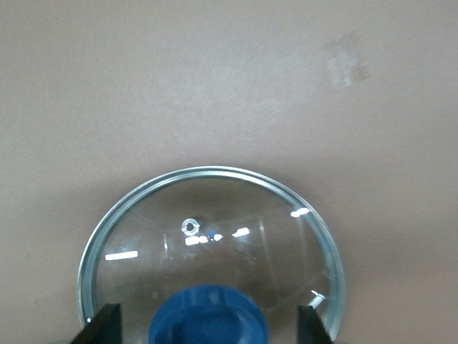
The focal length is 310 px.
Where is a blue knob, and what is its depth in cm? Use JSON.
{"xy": [208, 331], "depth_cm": 15.7}
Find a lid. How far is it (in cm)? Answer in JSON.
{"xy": [230, 227], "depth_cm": 20.1}
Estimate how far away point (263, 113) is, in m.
0.192
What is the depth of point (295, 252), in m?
0.205
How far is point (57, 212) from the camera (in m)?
0.196
